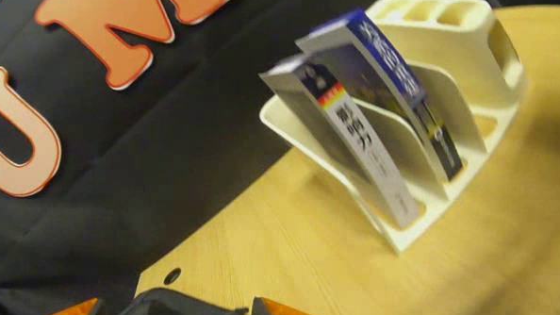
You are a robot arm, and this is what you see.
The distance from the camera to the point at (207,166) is 70.6 cm.
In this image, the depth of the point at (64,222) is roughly 61.9 cm.
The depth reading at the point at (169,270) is 66.3 cm.
